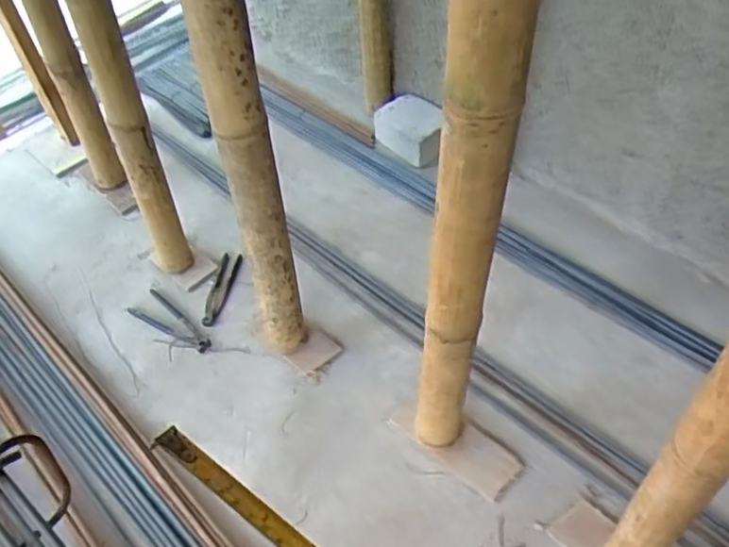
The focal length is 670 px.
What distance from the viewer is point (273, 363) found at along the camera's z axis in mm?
1512

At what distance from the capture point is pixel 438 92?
1.726 metres

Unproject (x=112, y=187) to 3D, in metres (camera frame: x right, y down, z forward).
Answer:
(-0.693, -0.238, 1.842)

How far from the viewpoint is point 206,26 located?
90.8 centimetres

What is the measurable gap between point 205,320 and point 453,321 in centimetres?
79.1

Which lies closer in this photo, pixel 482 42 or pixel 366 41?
pixel 482 42

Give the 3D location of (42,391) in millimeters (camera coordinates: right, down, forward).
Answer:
(-753, 277, 1562)

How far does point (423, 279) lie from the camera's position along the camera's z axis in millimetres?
1673

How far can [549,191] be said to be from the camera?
165.4cm

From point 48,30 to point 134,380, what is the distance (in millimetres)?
898

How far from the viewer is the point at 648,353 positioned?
1.467 meters

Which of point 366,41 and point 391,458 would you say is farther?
point 366,41

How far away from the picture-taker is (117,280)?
1664 mm

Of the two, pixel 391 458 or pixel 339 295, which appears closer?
pixel 391 458

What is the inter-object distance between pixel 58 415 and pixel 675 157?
1.506 meters

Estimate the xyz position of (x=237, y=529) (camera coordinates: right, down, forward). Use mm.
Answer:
(-242, 489, 1277)

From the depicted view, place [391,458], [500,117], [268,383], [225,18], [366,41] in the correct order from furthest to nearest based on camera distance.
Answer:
1. [366,41]
2. [268,383]
3. [391,458]
4. [225,18]
5. [500,117]

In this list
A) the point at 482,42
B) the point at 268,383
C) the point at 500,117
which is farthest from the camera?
the point at 268,383

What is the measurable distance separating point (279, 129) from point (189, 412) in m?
0.852

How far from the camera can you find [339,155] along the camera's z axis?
1862 mm

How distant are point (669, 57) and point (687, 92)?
0.299ft

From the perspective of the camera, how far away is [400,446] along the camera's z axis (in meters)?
1.360

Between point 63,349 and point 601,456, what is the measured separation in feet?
4.051
